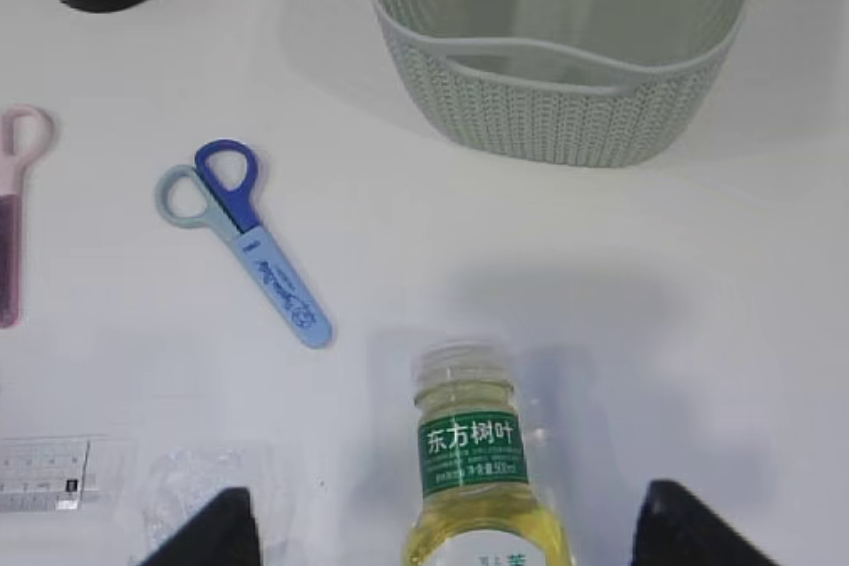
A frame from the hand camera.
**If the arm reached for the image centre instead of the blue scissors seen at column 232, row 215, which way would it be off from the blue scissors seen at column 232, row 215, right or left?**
Right

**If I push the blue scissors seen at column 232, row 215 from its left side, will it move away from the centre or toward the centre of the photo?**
Toward the centre

